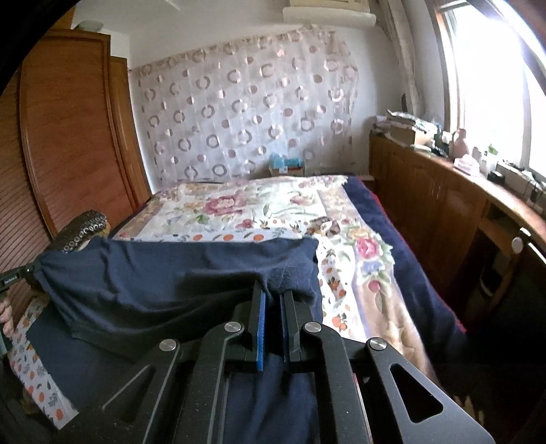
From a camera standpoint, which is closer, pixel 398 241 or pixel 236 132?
pixel 398 241

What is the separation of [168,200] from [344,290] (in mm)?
1249

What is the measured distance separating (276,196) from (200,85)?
4.429ft

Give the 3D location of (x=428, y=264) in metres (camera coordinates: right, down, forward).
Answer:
(1.075, 0.208, 1.179)

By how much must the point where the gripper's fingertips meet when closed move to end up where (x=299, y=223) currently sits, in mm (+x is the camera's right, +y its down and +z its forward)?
(121, -84, 852)

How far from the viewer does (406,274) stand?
61.3cm

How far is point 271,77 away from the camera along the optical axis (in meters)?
1.517

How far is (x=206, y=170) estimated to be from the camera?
6.577 ft

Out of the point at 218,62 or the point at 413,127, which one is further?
the point at 218,62

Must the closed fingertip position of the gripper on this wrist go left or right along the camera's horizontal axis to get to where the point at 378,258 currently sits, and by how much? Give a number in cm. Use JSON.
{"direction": "right", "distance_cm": 38.2}

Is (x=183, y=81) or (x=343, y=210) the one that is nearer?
(x=343, y=210)

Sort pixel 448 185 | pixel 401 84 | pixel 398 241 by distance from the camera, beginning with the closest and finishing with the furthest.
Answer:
pixel 398 241 → pixel 448 185 → pixel 401 84

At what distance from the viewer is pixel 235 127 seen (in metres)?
1.785

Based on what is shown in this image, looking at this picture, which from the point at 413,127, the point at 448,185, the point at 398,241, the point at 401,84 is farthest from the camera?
the point at 401,84

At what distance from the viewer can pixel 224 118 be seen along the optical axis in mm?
1725

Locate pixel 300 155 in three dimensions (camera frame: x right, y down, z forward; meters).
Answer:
(0.266, -0.751, 1.941)

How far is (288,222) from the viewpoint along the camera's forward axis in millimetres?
1003

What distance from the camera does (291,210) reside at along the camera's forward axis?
108.4 centimetres

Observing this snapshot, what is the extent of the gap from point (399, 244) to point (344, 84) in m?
1.617

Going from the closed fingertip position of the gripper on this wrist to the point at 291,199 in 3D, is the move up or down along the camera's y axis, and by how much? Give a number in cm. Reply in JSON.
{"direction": "up", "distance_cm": 23.2}

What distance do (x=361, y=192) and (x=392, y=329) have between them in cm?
92.5

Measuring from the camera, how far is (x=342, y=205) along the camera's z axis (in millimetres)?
1083

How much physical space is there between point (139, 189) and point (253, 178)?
3.696 ft

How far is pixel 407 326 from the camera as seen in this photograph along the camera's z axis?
45.7 centimetres

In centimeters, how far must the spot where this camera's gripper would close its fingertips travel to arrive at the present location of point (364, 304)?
53.1

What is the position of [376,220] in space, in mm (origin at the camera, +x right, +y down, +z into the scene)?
(495, -66, 942)

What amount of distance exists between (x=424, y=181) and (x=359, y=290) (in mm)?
1064
